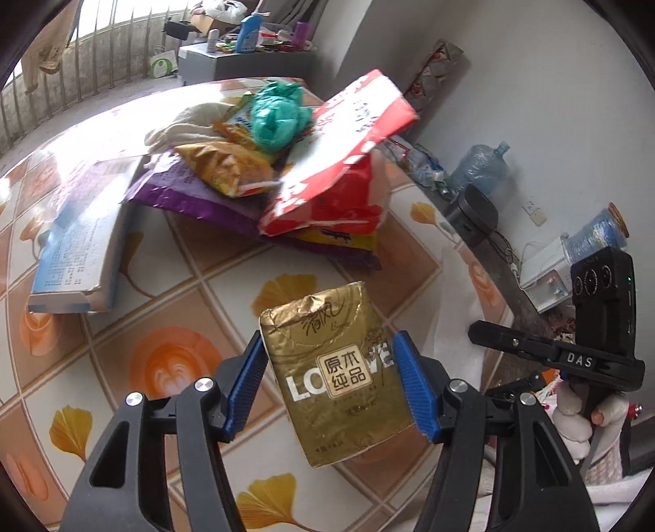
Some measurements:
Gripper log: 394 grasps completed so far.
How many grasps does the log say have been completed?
394 grasps
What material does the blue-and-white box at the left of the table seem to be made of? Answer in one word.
Cardboard
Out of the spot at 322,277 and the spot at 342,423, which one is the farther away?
the spot at 322,277
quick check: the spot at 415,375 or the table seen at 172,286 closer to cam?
the spot at 415,375
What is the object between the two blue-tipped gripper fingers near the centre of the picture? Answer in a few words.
A gold packet
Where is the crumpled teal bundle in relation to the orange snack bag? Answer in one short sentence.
The teal bundle is next to the orange snack bag.
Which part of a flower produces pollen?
The anther
